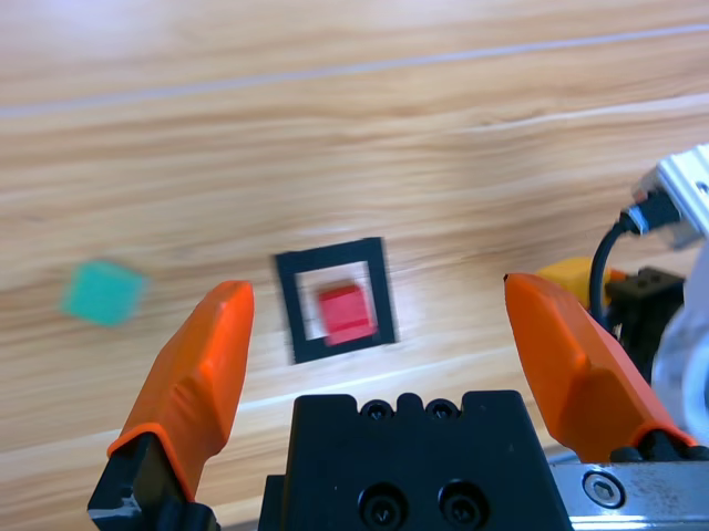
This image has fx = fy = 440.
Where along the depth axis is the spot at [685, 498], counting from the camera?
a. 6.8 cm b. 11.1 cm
a
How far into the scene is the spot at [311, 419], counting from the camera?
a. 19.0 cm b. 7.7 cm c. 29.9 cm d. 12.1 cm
b
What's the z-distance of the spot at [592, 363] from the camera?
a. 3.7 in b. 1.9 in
a
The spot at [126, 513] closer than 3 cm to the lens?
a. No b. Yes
a
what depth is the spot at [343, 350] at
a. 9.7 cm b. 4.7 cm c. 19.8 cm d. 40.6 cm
d
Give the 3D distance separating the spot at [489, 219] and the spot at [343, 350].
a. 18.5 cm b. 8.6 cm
a
